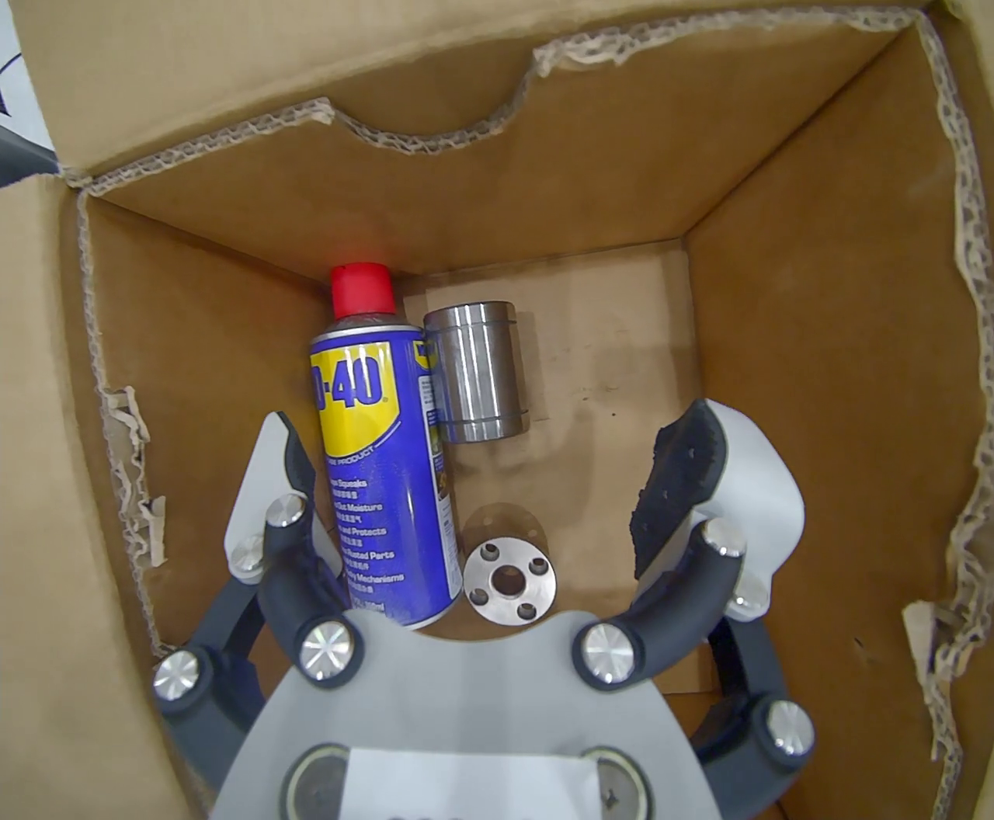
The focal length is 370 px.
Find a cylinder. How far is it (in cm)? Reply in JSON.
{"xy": [477, 373], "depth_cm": 18.3}
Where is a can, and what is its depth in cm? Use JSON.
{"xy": [380, 466], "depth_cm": 18.2}
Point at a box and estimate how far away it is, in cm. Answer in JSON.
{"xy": [543, 195], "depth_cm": 14.1}
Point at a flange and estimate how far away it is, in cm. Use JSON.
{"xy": [509, 583], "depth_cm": 23.0}
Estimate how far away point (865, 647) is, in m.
0.103
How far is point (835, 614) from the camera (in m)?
0.117
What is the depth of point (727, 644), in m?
0.070
